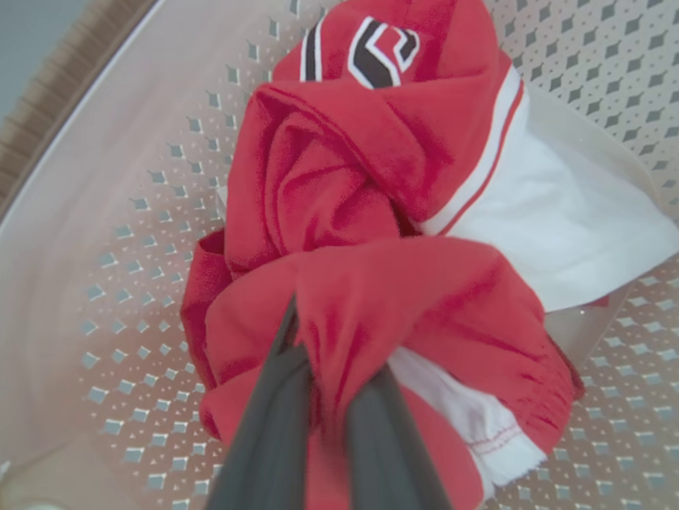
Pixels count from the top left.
**Tell me which of the surface at x=392, y=54 and the surface at x=642, y=291 sits nearer to the lens.**
the surface at x=392, y=54

**Tell me which of the surface at x=629, y=443 and the surface at x=558, y=124 sits nearer to the lens.**
the surface at x=629, y=443

**Tell me which of the surface at x=27, y=224 and the surface at x=613, y=52 sits nearer to the lens.**
the surface at x=27, y=224

**For this image, determine the depth of the surface at x=58, y=460. Roughly is fine. Say it as you would aloud.**
fourteen centimetres

**Distance of the surface at x=58, y=460 relative to the surface at x=27, y=224? Roughly is fine. Say it as you would aloud.**
eight centimetres

**What's the straight distance from the surface at x=392, y=54 over to the surface at x=642, y=291? Roughly is fine. Say it as you would aloud.**
fifteen centimetres

**If you stretched a string from the surface at x=613, y=52 straight to the surface at x=629, y=443, how long would it be? Roughly is fine. Say it as you would aloud.**
fifteen centimetres

